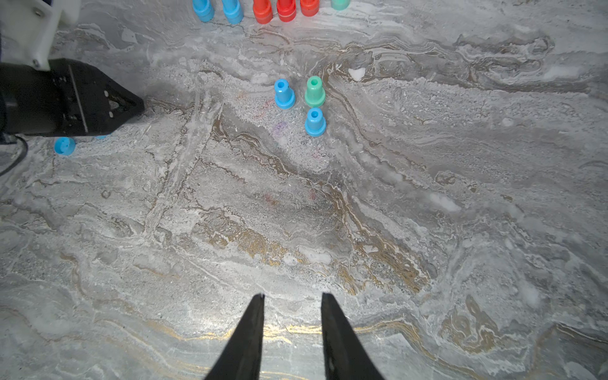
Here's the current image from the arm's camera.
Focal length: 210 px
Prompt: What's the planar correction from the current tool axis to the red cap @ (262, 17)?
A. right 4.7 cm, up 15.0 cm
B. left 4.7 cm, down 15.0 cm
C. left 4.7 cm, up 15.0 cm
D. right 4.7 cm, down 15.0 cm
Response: C

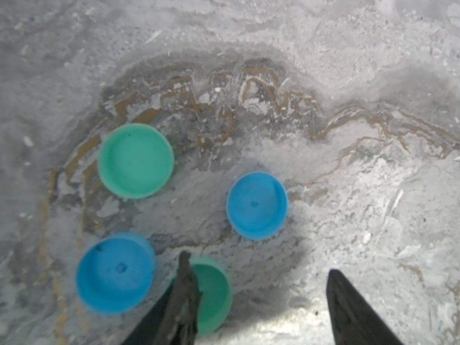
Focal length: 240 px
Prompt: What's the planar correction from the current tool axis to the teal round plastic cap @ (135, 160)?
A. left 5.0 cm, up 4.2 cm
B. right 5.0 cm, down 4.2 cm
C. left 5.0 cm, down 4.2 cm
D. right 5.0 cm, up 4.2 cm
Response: A

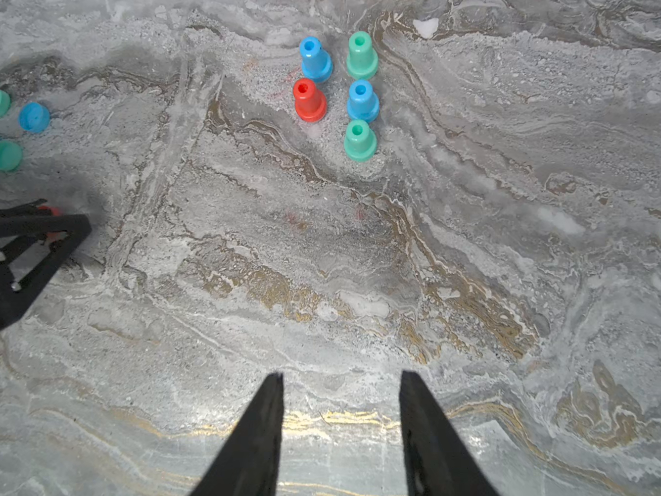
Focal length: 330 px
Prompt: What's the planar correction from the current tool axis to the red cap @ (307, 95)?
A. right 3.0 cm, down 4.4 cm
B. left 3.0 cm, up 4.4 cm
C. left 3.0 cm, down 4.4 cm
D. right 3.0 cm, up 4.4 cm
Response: B

